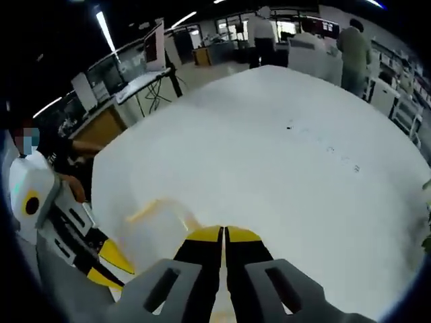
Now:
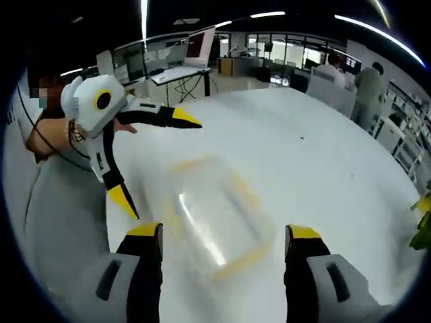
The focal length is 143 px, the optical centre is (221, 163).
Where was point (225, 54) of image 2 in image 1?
[198, 44]
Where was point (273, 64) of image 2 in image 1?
[248, 44]
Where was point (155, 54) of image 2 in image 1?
[130, 62]
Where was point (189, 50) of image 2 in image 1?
[148, 54]
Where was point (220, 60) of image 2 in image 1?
[195, 52]
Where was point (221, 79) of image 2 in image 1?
[197, 71]
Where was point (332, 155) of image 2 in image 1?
[329, 142]
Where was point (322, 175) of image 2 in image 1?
[318, 176]
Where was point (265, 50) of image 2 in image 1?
[237, 31]
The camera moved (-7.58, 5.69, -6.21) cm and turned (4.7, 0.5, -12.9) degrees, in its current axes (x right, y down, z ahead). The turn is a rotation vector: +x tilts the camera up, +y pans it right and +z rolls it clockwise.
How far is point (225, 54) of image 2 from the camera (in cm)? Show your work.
Match in image 1: (198, 44)
Lens distortion: too large to triangulate
Estimated depth: about 440.1 cm
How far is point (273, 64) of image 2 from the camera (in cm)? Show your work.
Match in image 1: (248, 44)
Lens distortion: too large to triangulate
Estimated depth: about 389.1 cm
